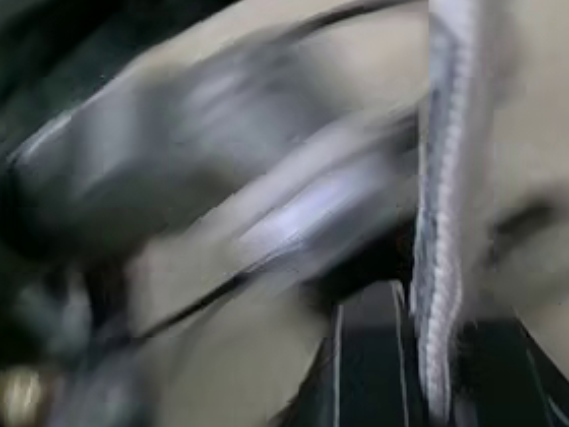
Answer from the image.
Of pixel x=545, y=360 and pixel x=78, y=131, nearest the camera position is pixel x=545, y=360.
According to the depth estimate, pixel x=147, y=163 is thirty-two centimetres from the camera.
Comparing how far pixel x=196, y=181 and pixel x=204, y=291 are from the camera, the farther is pixel x=204, y=291.
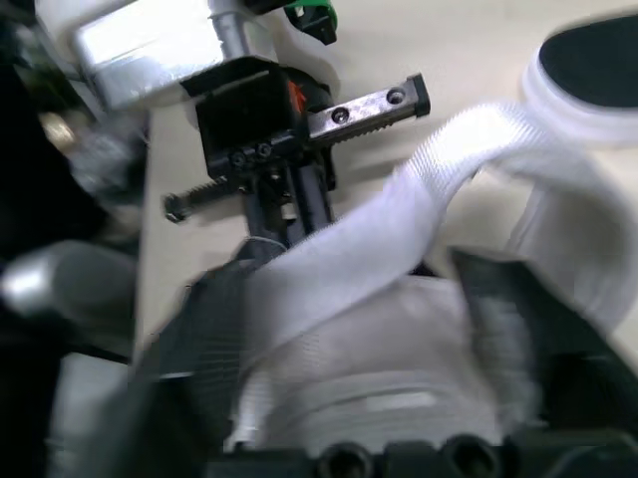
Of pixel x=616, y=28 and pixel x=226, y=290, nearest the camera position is pixel x=226, y=290.
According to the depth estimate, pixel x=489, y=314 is eight centimetres from the camera.
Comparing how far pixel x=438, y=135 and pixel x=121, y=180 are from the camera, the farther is pixel x=121, y=180.
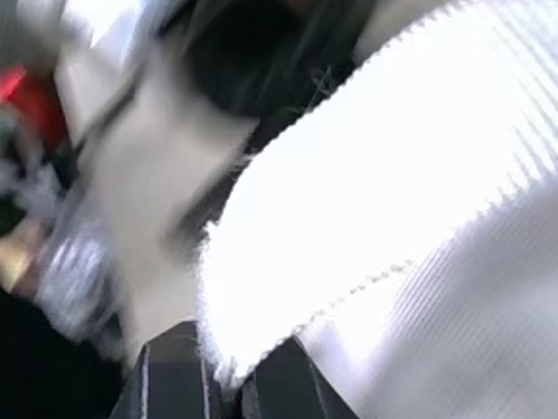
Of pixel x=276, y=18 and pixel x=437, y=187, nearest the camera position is pixel x=437, y=187.
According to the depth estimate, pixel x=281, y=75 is twenty-two centimetres from the camera.
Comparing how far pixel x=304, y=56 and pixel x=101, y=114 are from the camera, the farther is pixel x=101, y=114.
